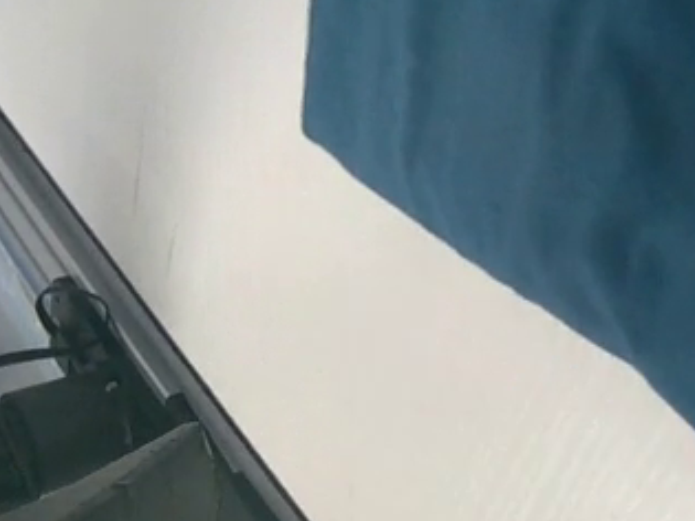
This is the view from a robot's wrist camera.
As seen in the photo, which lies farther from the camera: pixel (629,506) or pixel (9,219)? pixel (9,219)
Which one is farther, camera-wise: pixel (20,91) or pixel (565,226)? pixel (20,91)
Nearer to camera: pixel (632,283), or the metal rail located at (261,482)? pixel (632,283)
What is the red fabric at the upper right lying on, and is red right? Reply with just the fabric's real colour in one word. Blue
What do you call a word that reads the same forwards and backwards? A palindrome
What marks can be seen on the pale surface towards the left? There are a couple of thin, faint dark lines on it.
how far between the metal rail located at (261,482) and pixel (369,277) 6.5 inches
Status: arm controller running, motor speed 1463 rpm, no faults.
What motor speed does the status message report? The reported motor speed is 1463 rpm.
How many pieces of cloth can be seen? There is one piece of cloth.
